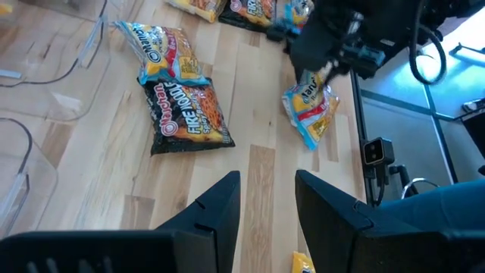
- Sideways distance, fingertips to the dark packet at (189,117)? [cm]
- 9.1 centimetres to the left
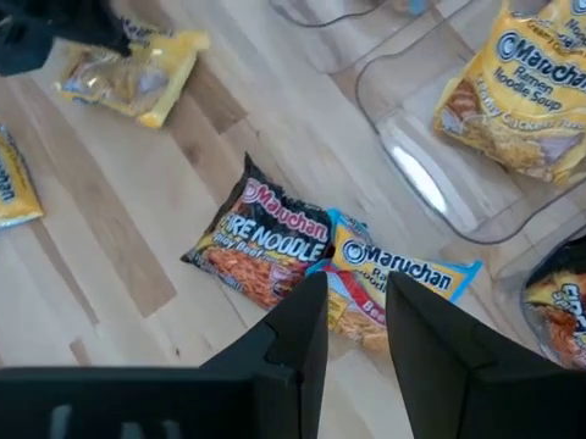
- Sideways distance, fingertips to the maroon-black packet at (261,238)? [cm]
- 6.6 centimetres to the left
